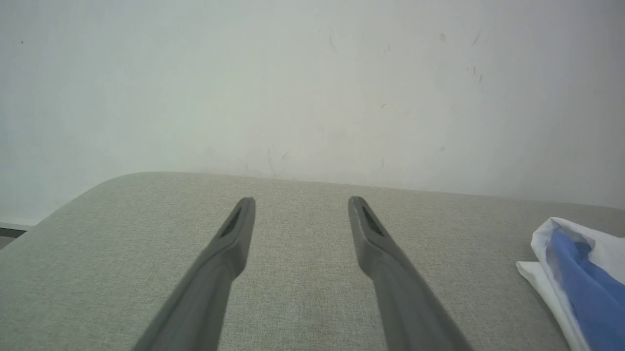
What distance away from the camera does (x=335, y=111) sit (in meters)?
0.51

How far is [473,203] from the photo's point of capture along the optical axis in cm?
36.9

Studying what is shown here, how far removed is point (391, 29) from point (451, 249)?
0.38 metres

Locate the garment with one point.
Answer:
(581, 278)

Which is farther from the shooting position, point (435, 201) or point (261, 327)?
point (435, 201)

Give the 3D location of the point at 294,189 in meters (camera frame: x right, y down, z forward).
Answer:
(-0.028, 0.032, 0.400)

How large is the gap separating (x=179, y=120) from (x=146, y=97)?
0.261ft

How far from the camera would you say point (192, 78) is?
489 millimetres

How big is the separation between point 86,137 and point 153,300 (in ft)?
1.89

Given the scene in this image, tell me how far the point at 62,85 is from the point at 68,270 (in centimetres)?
49.8

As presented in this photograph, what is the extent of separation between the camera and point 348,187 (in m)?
0.41

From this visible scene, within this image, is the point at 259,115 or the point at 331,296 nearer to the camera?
the point at 331,296

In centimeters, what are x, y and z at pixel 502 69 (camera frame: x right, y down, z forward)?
(37.4, -19.6, 45.2)

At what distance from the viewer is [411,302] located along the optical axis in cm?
5.8

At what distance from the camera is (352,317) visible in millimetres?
198

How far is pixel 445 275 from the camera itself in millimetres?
238

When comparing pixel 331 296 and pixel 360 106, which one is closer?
pixel 331 296

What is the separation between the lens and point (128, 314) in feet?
0.62
